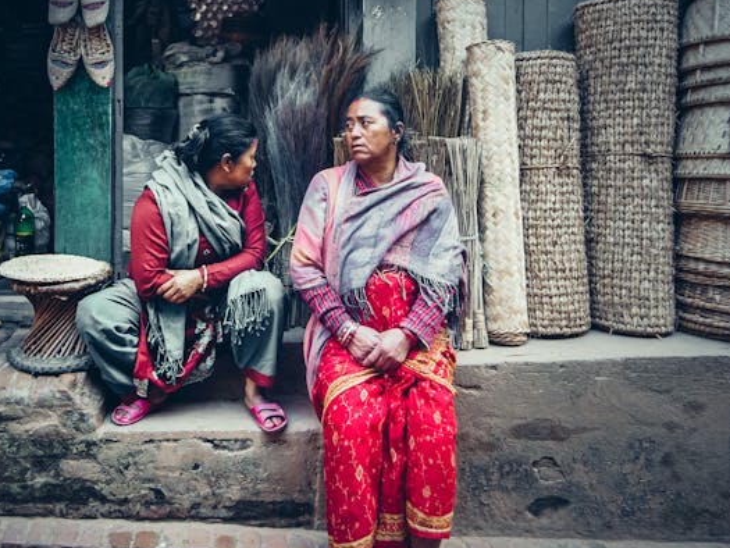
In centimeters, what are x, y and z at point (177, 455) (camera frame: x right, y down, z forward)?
(-72, 69, 318)

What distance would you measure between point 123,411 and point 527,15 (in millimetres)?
2802

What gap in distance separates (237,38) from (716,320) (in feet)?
13.2

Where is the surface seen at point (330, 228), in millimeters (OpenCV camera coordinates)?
(-131, -170, 3140)

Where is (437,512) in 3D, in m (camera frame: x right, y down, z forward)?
(0.24, 0.79, 2.78)

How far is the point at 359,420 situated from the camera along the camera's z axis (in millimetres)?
2786

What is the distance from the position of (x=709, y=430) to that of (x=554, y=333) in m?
0.73

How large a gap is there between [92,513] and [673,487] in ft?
7.63

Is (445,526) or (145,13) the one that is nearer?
(445,526)

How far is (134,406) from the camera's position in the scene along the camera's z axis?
326 centimetres

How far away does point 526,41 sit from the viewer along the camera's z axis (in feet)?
14.3

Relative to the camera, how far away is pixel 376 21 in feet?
13.4

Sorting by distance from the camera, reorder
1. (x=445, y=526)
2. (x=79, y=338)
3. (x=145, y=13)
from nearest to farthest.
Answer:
(x=445, y=526) < (x=79, y=338) < (x=145, y=13)

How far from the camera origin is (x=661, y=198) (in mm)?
3848

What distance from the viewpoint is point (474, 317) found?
358 cm

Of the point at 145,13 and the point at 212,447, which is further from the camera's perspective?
the point at 145,13

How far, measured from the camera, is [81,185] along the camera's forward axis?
3999 millimetres

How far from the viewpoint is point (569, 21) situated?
14.4 ft

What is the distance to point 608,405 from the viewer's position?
136 inches

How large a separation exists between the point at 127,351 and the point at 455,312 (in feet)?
4.13

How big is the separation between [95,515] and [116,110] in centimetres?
190

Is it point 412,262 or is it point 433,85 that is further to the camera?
point 433,85

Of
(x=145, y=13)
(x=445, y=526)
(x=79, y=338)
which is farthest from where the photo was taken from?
(x=145, y=13)
